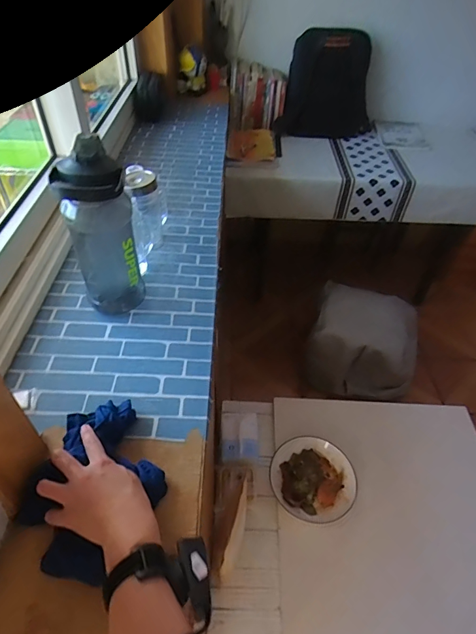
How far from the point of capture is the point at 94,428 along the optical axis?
0.545 meters

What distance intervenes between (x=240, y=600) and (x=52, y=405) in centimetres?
54.6

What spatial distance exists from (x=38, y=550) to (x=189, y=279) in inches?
20.40

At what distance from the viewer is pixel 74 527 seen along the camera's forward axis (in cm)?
44.8

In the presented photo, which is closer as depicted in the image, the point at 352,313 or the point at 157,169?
the point at 157,169

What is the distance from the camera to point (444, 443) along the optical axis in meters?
1.039

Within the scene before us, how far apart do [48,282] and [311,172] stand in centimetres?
113.8

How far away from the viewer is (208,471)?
95.4cm

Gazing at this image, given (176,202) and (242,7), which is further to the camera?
(242,7)

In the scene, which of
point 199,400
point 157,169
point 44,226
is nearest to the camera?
point 199,400

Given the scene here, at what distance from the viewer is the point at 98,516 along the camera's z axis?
0.442 m

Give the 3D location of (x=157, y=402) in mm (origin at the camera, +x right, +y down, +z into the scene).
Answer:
(-124, 133, 615)

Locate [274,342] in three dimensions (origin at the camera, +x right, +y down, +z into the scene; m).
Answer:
(0.191, 0.130, 2.050)

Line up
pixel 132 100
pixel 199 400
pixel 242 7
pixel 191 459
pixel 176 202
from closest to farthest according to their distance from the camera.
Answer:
pixel 191 459, pixel 199 400, pixel 176 202, pixel 132 100, pixel 242 7

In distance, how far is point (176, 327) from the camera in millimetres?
729

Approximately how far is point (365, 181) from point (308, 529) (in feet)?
3.881

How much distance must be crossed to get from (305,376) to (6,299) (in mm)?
1249

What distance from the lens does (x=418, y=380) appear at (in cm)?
168.3

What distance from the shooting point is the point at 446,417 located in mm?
1065

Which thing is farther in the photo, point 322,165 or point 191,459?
point 322,165

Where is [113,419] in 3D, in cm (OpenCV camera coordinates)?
(-17.5, 14.4, 55.8)

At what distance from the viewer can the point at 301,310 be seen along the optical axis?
76.61 inches

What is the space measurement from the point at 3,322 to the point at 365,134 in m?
1.547
